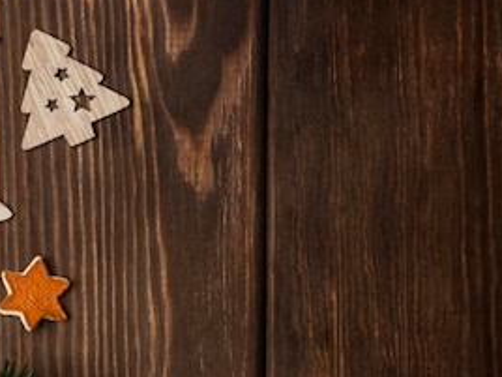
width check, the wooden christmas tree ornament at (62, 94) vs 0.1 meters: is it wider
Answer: no
